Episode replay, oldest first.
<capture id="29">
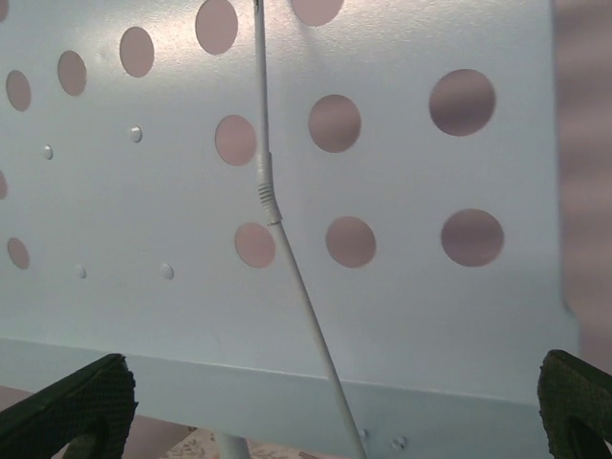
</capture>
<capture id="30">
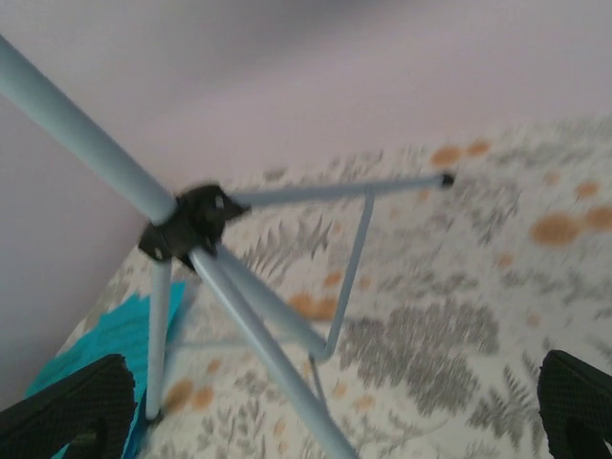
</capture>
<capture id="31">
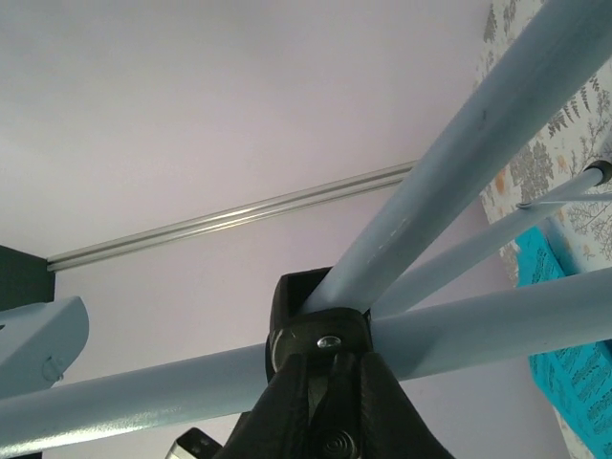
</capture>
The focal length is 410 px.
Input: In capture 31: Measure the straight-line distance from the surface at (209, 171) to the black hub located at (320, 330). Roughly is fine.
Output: 68 centimetres
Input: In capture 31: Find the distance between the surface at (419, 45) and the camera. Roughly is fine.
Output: 53 centimetres
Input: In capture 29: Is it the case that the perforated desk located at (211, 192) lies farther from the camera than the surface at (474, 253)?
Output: yep
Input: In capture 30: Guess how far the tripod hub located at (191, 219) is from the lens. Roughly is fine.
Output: 24 centimetres
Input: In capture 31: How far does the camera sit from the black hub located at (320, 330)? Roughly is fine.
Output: 10 centimetres
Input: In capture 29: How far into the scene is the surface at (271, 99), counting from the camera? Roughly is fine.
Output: 15 centimetres
